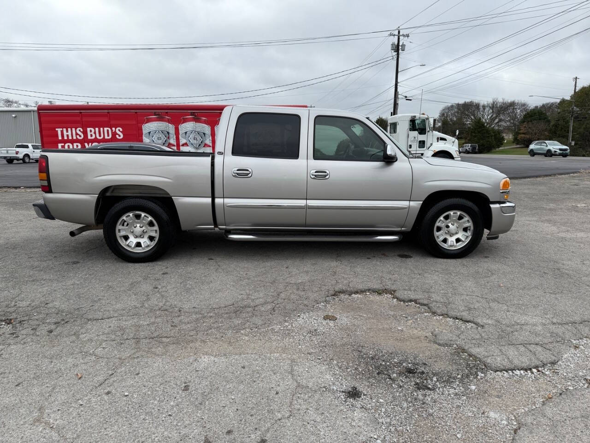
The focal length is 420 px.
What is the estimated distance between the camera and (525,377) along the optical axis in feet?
9.46

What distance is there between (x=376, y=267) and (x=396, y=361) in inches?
86.7

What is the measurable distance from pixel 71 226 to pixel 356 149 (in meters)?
5.24

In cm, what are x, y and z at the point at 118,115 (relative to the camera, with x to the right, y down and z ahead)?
(-681, -409, 1634)

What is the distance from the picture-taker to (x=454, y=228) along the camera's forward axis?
5.48 m

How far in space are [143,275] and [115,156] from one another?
1.49m

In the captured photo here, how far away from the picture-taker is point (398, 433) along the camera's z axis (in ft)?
7.70

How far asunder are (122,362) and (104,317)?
2.93 ft

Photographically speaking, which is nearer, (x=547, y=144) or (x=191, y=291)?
(x=191, y=291)

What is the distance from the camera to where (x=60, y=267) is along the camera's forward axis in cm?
514

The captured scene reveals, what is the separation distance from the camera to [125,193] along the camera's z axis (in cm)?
519

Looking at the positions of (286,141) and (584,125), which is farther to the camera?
(584,125)

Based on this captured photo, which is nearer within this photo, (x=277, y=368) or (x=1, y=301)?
(x=277, y=368)

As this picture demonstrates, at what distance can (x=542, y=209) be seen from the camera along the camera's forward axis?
9727 millimetres

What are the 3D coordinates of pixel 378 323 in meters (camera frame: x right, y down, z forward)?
(0.72, 0.88, 3.67)

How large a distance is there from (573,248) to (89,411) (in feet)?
21.3

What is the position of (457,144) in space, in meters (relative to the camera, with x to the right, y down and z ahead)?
(8.00, -3.81, 20.89)

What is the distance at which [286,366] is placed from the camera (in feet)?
9.77

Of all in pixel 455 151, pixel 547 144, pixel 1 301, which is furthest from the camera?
pixel 547 144

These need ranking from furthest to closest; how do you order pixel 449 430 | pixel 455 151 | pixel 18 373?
pixel 455 151 → pixel 18 373 → pixel 449 430

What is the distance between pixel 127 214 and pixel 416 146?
1675 cm

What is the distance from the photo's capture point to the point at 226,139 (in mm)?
5211

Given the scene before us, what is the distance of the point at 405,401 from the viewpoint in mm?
2625
